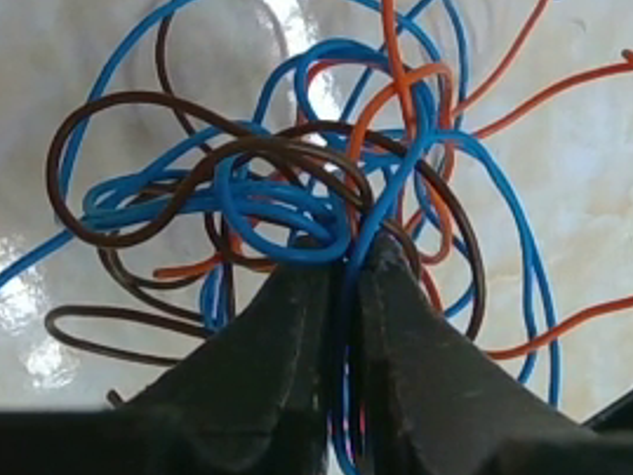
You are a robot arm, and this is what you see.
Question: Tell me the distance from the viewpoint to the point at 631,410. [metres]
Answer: It's 0.309 m away.

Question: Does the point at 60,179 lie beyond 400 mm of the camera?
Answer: no

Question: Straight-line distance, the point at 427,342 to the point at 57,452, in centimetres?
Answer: About 6.8 cm, straight-line.

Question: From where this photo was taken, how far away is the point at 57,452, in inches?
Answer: It's about 1.4 in away.

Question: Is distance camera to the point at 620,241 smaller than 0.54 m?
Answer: yes

